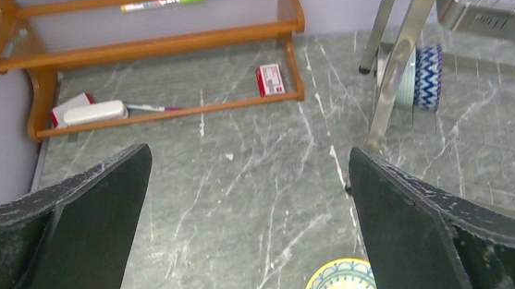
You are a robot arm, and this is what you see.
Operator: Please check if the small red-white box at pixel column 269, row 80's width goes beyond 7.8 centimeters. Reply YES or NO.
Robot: NO
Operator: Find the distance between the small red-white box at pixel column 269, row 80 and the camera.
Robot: about 68.9 centimeters
